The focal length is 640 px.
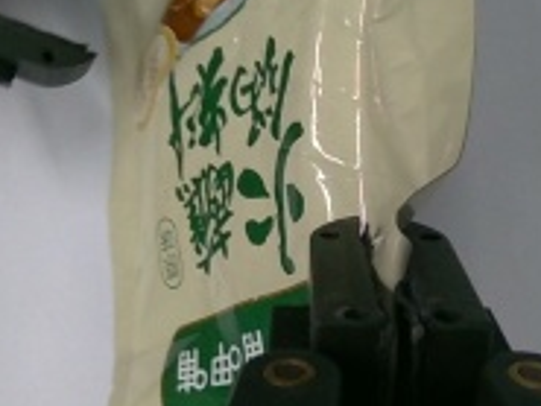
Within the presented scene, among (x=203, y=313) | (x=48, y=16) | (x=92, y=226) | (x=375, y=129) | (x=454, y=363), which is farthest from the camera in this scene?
(x=48, y=16)

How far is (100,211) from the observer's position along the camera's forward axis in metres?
0.195

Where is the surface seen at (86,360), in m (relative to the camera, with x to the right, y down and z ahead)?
(-0.053, 0.046, 0.187)

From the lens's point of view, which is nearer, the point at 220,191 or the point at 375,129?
the point at 375,129

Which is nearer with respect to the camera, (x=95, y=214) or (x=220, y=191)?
(x=220, y=191)

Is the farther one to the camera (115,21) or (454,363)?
(115,21)

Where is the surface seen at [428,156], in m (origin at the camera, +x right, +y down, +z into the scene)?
(0.025, -0.007, 0.098)

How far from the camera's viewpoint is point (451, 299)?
0.080 metres

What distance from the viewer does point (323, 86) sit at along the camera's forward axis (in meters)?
0.112

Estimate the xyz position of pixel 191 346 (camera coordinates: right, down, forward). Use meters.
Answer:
(-0.017, 0.032, 0.140)

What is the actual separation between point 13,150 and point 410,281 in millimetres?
165

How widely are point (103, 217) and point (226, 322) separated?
80 mm

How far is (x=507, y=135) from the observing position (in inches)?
6.05

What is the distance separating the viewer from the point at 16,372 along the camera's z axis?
0.639 feet

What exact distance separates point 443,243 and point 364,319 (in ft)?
0.105

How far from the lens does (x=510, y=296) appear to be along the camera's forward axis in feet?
0.486

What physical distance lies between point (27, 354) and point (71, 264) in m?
0.030

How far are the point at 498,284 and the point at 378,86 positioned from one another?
0.231 ft

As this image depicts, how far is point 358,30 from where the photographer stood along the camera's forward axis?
109 millimetres

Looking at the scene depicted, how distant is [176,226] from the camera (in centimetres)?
15.8

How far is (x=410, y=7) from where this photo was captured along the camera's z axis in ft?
0.344

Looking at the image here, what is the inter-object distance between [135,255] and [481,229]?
0.091 meters

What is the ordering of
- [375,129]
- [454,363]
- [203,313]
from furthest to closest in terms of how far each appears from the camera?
[203,313] > [375,129] > [454,363]
